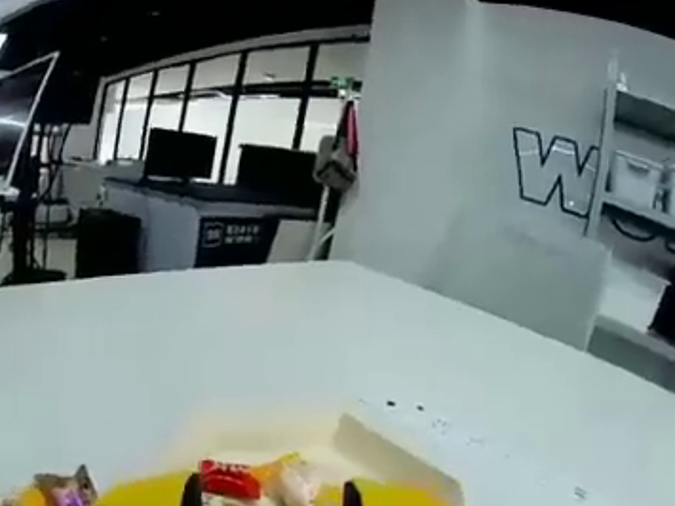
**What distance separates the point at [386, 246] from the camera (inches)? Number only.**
99.9

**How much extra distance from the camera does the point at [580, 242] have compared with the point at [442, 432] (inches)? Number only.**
20.8

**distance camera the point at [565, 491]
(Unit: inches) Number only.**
11.5

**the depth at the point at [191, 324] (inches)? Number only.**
18.9

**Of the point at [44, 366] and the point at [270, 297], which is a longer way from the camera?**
point at [270, 297]

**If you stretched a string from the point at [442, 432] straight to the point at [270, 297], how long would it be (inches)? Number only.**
15.1

